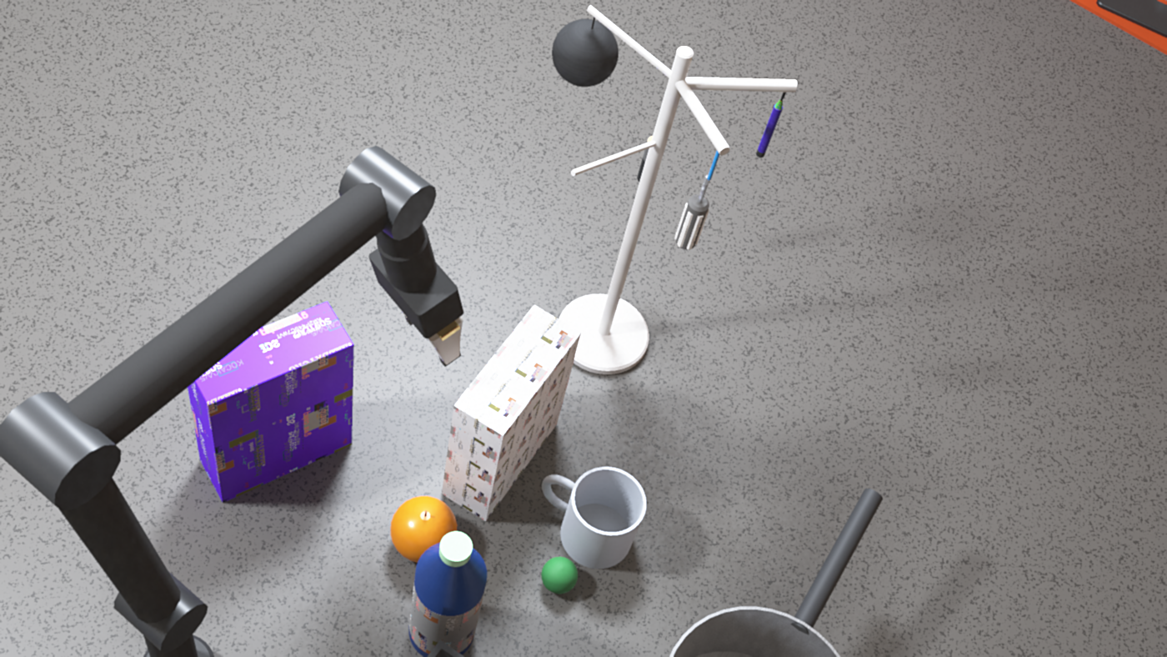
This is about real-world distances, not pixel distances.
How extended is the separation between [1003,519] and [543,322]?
621 mm

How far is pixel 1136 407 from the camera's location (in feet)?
5.726

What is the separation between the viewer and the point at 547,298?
5.578ft

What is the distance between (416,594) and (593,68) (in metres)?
0.542

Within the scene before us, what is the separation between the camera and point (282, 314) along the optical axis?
1628 mm

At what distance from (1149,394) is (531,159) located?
2.846 feet

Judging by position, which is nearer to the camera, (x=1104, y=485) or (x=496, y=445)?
(x=496, y=445)

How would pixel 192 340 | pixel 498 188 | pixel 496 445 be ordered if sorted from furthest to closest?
pixel 498 188 → pixel 496 445 → pixel 192 340

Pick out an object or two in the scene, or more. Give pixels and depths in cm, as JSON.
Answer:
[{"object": "mug", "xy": [602, 510], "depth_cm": 154.1}]

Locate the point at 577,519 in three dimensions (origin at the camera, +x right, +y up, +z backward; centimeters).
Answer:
(-0.7, -20.4, -144.4)

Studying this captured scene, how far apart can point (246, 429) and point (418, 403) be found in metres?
0.253

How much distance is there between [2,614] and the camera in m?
1.377

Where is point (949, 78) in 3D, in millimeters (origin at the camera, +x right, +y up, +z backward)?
(552, 376, -2040)

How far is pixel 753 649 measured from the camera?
1.456 metres

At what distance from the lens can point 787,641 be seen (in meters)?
1.417

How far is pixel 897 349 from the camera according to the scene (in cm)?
173.9

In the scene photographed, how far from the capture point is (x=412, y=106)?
6.058 feet

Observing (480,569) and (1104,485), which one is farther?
(1104,485)
